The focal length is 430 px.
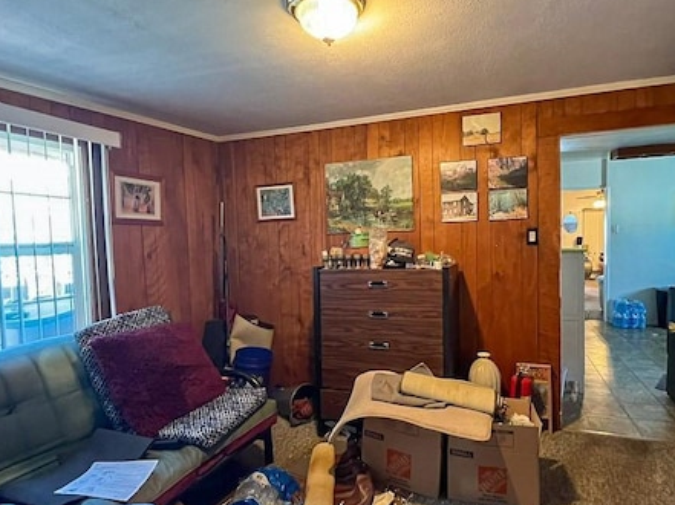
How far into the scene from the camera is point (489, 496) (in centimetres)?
212

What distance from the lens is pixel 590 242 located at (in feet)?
29.7

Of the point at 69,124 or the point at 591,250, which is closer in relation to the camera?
the point at 69,124

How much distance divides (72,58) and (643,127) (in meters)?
3.28

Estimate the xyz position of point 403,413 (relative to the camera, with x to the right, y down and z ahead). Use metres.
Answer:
(0.35, 0.85, 2.25)

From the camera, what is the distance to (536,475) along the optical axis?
204cm

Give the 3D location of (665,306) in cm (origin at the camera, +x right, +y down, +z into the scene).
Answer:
(461, 77, 570)

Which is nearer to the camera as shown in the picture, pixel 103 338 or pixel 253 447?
pixel 103 338

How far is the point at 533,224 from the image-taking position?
2.91 metres

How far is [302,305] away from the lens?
148 inches

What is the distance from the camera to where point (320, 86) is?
2688mm

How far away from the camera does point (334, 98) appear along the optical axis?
2930mm

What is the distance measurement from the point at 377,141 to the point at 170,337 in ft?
6.66

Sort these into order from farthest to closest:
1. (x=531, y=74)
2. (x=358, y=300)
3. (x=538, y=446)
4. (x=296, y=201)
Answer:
(x=296, y=201)
(x=358, y=300)
(x=531, y=74)
(x=538, y=446)

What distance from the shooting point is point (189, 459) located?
2040 mm

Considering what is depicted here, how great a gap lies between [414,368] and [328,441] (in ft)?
2.27

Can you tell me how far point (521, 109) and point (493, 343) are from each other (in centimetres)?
167

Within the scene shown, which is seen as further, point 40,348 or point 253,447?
point 253,447

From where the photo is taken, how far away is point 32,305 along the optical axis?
2594 millimetres

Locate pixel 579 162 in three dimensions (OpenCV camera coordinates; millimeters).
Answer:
(3609, -1329, 6173)

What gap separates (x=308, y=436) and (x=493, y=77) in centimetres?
266

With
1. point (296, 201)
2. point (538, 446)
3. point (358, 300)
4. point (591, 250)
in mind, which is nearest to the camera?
point (538, 446)

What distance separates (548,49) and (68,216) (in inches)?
116
